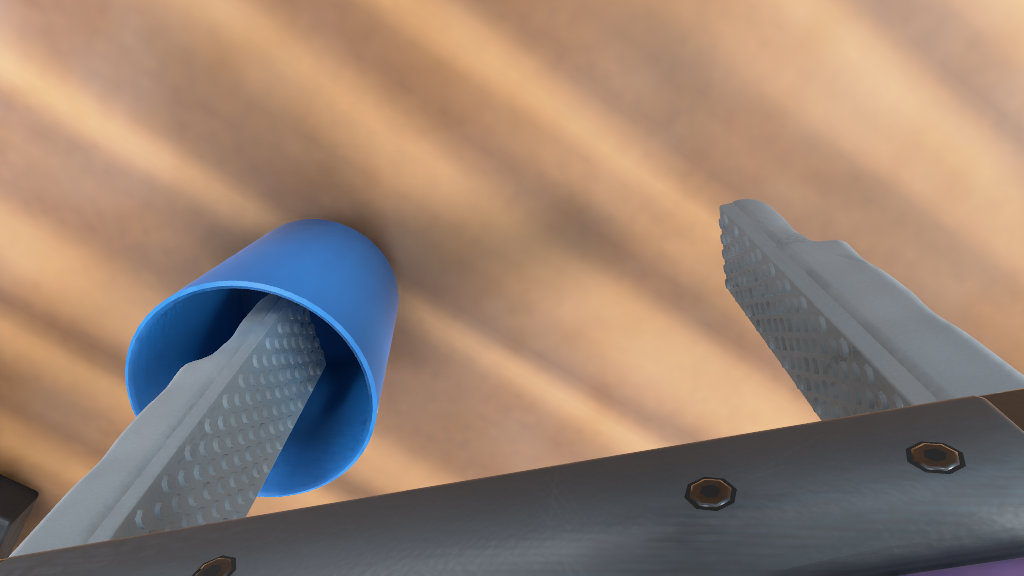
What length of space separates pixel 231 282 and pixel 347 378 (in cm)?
7.0

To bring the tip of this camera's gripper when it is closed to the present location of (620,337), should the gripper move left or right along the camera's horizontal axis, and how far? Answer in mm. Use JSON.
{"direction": "right", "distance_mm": 36}

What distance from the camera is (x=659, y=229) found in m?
0.218

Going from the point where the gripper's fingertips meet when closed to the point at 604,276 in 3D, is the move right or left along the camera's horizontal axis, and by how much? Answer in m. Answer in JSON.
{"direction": "right", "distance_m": 0.030}

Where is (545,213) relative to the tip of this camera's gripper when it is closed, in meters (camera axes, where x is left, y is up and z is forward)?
(-0.010, 0.023, 0.031)

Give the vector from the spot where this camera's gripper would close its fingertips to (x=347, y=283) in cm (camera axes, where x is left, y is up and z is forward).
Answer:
(4.3, 0.1, -0.6)

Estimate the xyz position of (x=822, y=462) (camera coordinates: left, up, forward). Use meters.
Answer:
(-0.030, -0.017, 0.067)

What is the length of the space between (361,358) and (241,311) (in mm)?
76

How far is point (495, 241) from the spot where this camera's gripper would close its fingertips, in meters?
0.038

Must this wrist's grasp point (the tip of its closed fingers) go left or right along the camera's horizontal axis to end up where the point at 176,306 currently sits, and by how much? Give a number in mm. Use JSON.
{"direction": "left", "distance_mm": 82}

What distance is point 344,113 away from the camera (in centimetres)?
20.5

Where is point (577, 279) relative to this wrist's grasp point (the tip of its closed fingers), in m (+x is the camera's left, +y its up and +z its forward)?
(-0.021, 0.003, 0.039)

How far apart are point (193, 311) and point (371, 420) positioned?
61mm

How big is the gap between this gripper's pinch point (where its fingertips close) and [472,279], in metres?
0.042

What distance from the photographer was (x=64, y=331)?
0.768 ft

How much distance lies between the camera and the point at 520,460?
0.252 metres

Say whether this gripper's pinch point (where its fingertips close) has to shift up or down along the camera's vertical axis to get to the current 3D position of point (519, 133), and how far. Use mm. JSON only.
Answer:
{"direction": "up", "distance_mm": 46}

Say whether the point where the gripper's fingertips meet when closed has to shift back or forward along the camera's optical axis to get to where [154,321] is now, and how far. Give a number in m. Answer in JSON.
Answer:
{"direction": "back", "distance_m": 0.024}

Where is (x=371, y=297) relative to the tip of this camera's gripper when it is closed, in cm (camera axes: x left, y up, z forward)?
(3.8, -0.3, 0.2)

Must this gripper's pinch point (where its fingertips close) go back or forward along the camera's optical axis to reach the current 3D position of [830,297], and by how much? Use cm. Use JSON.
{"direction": "back", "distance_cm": 6.6}
